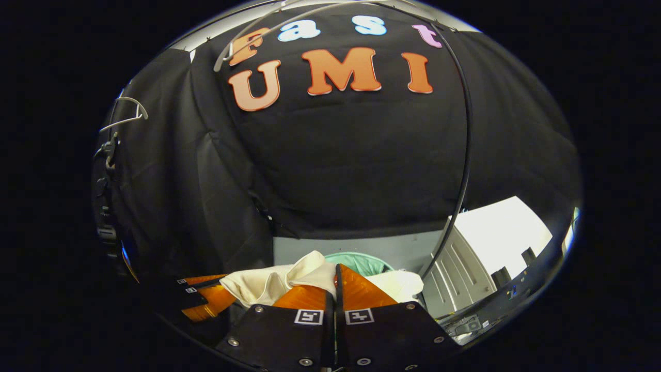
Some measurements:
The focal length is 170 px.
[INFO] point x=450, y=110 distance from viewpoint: 26.8 in.
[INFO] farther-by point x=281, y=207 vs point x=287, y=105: 14.2 in.
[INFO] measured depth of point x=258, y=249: 39.7 in.
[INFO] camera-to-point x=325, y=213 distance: 42.1 in.
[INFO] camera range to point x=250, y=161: 37.2 in.
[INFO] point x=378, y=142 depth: 31.6 in.
